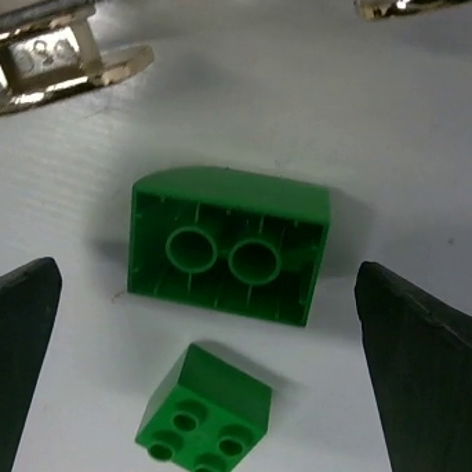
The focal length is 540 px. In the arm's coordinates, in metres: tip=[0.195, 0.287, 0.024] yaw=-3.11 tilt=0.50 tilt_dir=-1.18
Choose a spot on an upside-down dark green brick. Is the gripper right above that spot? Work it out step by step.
Upside-down dark green brick: at (229, 243)
Going straight down, the gripper lands at: (205, 274)
Offset right in the image ~ 0.008 m
Offset up in the image ~ 0.014 m
Image right, in the arm's axes = (cos(yaw), sin(yaw)) = (cos(-3.11), sin(-3.11)) = (-1.000, -0.032)
Image up, in the arm's axes = (-sin(yaw), cos(yaw)) = (0.032, -1.000)
Move = offset right * image right + offset up * image up = 0.008 * (-1.000, -0.032) + 0.014 * (0.032, -1.000) = (-0.008, -0.014) m
Goal = tip + move = (0.195, 0.287) + (-0.008, -0.014) = (0.187, 0.273) m
Length of the move = sqrt((-0.008)**2 + (-0.014)**2) = 0.016 m
Lined up (within 0.02 m)? 0.016 < 0.02, so yes
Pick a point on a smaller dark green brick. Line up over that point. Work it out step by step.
Smaller dark green brick: at (204, 413)
Going straight down, the gripper lands at: (205, 274)
Offset right in the image ~ 0.000 m
Offset up in the image ~ -0.046 m
Image right, in the arm's axes = (cos(yaw), sin(yaw)) = (cos(-3.11), sin(-3.11)) = (-1.000, -0.032)
Image up, in the arm's axes = (-sin(yaw), cos(yaw)) = (0.032, -1.000)
Move = offset right * image right + offset up * image up = 0.000 * (-1.000, -0.032) + (-0.046) * (0.032, -1.000) = (-0.001, 0.046) m
Goal = tip + move = (0.195, 0.287) + (-0.001, 0.046) = (0.194, 0.333) m
Length of the move = sqrt((-0.001)**2 + 0.046**2) = 0.046 m
Lined up to begin with (within 0.02 m)? 0.046 >= 0.02, so no
